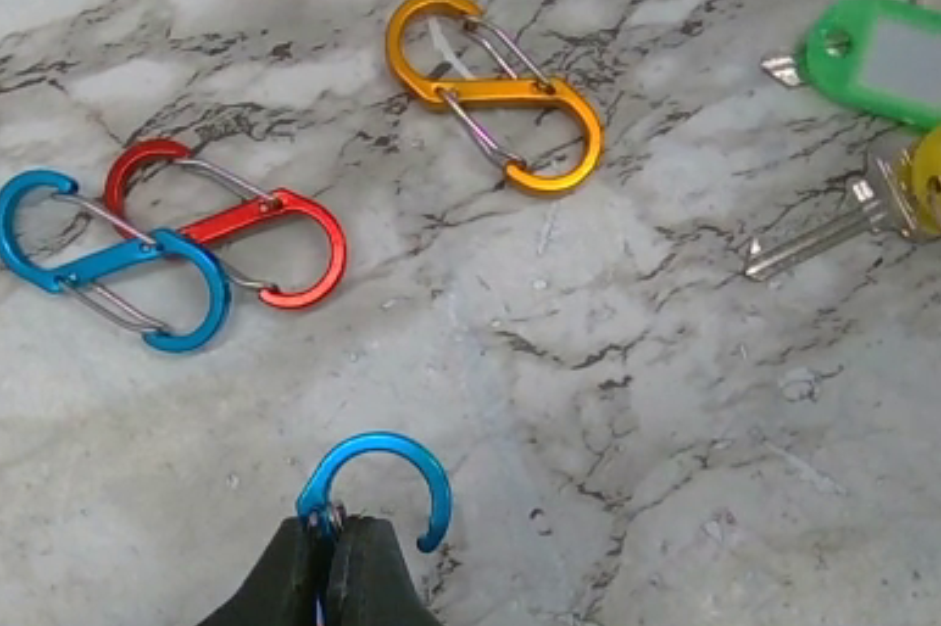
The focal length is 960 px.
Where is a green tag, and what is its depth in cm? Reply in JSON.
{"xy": [915, 66], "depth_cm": 19.5}
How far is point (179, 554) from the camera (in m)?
0.19
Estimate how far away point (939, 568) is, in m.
0.20
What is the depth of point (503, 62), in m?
0.20
